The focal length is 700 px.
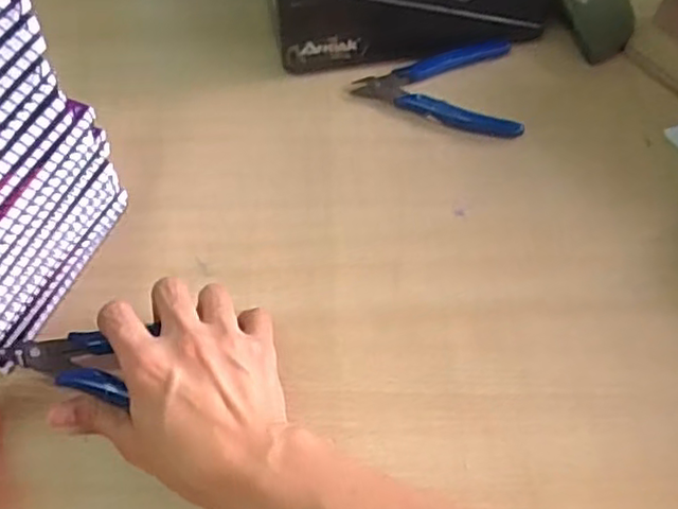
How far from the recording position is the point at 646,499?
1.300ft

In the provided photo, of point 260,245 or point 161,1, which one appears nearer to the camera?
point 260,245

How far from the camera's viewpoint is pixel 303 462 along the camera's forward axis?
341 mm

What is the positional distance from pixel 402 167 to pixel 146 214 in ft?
0.594

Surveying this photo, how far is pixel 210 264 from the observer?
18.17 inches

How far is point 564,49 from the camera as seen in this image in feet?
1.829

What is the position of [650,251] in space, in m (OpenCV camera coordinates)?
(0.211, -0.002, 0.475)

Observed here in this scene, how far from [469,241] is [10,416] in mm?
307

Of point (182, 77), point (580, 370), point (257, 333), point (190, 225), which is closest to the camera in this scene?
point (257, 333)

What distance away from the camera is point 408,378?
1.400 ft

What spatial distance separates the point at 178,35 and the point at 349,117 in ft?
0.633

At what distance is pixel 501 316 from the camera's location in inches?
17.65

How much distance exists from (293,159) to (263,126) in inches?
1.56

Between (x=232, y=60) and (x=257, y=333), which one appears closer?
(x=257, y=333)

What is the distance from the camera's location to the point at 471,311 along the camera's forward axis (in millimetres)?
448

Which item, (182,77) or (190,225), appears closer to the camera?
(190,225)

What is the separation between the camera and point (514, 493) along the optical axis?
39.2 cm

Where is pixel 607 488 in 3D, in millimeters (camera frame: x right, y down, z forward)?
(152, 132, 397)

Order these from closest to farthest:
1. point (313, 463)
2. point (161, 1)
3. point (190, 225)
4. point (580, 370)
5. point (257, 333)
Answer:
point (313, 463), point (257, 333), point (580, 370), point (190, 225), point (161, 1)

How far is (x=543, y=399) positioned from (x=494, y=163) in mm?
177

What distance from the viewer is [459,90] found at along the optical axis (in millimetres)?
530

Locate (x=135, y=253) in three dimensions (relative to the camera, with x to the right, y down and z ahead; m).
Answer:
(-0.135, 0.000, 0.460)

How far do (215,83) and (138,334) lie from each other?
258 mm
